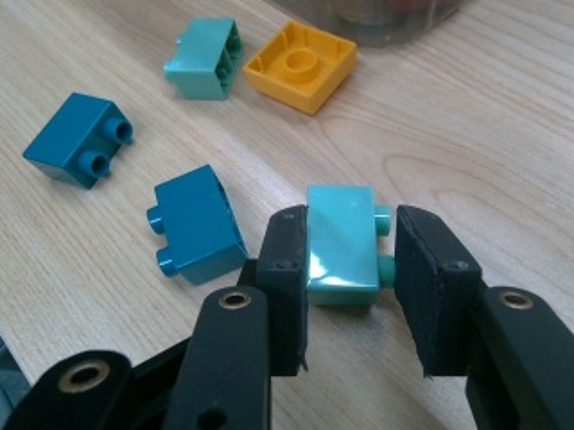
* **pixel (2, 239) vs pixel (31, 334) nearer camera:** pixel (31, 334)
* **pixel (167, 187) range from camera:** 12.7 centimetres
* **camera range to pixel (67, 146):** 14.3 centimetres
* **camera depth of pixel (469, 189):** 12.4 centimetres
